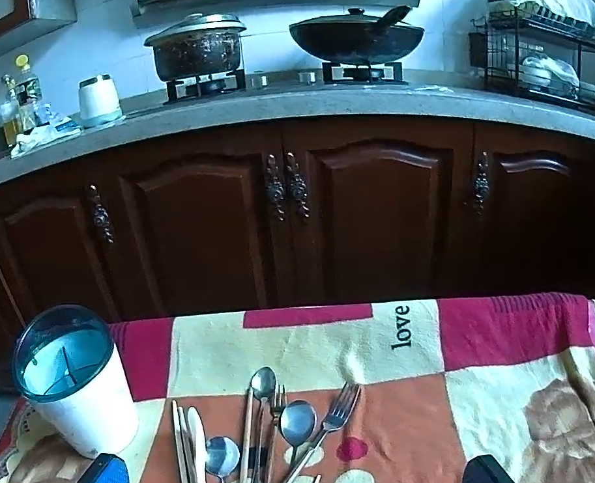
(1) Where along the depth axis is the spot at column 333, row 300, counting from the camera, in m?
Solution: 0.973 m
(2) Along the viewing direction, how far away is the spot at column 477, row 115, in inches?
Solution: 29.7 in
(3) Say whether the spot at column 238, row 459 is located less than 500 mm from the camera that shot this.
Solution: yes
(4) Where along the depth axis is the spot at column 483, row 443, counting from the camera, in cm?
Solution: 35.3 cm
